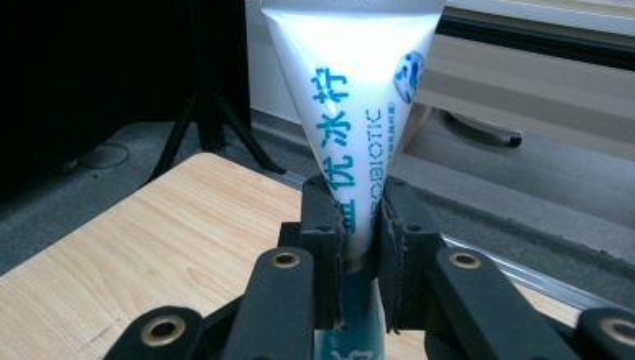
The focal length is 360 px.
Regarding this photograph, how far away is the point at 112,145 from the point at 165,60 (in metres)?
0.48

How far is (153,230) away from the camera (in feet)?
1.47

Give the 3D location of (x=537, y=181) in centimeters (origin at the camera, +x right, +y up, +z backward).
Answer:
(96.3, -0.7, -154.8)

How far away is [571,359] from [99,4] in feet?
4.92

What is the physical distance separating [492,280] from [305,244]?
0.121 feet

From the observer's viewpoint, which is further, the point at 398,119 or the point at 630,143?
the point at 630,143

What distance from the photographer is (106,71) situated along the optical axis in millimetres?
1311

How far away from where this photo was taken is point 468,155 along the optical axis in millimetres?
1687

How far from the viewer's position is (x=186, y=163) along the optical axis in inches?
22.01

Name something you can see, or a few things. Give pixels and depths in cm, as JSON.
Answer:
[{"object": "tube", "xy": [347, 107], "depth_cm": 8.3}]

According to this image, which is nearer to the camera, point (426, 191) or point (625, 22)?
point (625, 22)

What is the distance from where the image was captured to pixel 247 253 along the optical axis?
1.393 feet

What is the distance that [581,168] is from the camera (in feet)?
5.36

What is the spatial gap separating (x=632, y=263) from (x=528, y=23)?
3.045 feet

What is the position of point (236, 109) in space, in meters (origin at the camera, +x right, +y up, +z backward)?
(-0.373, 0.324, -1.645)

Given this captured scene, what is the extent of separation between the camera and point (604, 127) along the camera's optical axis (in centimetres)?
110.6

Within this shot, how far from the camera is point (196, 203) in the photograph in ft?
1.60

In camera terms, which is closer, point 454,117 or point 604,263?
point 604,263
